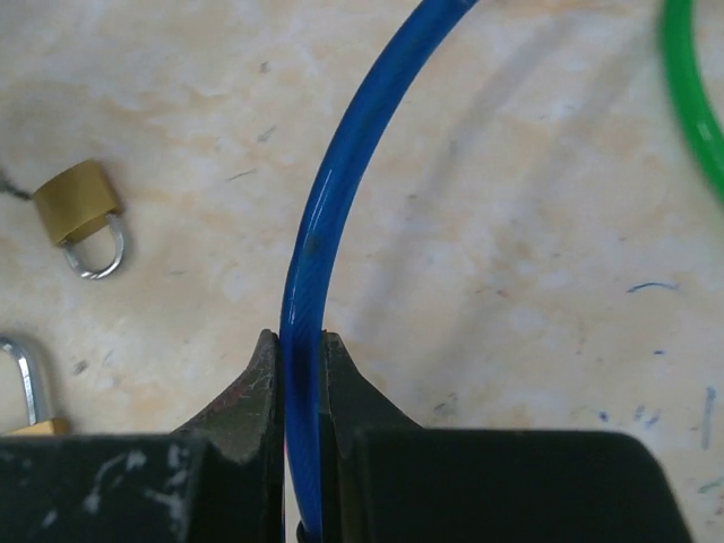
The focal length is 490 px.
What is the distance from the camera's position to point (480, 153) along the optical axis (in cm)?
23.3

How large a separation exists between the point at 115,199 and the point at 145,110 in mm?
51

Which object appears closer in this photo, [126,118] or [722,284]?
[722,284]

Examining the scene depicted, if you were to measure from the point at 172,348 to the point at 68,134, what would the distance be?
0.436 ft

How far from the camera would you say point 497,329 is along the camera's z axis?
0.216 m

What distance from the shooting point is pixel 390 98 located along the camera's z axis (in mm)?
130

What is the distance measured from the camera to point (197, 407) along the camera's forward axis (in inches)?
8.53

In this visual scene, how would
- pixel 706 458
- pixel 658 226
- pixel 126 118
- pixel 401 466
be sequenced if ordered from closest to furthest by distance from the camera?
pixel 401 466 → pixel 706 458 → pixel 658 226 → pixel 126 118

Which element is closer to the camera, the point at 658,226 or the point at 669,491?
the point at 669,491

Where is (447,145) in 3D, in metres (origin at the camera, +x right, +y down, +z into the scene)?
(0.040, -0.060, 0.235)

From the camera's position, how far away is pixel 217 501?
0.037 metres

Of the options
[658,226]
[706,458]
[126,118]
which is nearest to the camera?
[706,458]

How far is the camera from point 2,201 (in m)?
0.245

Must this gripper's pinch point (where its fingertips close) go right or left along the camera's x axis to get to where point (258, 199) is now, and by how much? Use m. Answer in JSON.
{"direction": "left", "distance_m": 0.035}

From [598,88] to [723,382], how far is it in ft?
0.453

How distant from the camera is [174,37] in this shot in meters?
0.258

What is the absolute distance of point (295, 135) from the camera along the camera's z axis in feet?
0.792

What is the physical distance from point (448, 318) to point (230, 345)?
0.099 meters

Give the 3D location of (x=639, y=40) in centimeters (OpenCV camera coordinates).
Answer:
(13.1, -10.9, 24.0)

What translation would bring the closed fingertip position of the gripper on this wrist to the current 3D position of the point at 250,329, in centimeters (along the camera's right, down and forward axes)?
(-3.6, 0.5, 7.5)

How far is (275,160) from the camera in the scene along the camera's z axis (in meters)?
0.239

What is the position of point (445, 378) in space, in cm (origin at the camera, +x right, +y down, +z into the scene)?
(3.5, 4.6, 21.3)

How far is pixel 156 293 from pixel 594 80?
0.231 metres

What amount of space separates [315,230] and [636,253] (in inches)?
6.30

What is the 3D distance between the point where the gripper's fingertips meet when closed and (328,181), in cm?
5.0

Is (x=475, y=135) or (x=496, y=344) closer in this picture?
(x=496, y=344)

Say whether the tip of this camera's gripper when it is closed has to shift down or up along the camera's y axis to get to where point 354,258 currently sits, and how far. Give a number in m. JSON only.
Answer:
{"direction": "up", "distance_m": 0.027}
